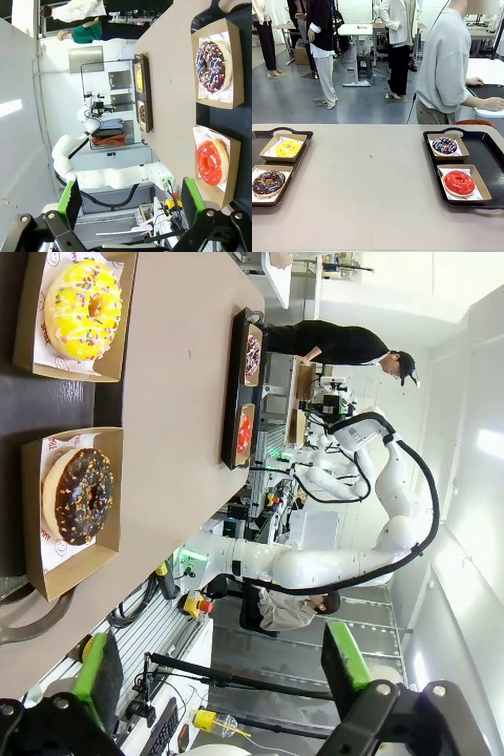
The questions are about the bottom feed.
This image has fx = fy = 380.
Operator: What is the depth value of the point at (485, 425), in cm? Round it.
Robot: About 288 cm
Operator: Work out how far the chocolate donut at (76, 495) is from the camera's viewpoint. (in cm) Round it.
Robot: About 31 cm
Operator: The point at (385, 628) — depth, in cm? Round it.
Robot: About 438 cm
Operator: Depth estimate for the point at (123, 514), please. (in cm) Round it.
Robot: About 48 cm
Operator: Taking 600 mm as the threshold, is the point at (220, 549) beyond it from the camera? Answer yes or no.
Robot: Yes
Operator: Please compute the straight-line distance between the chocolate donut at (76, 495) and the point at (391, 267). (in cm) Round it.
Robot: About 422 cm
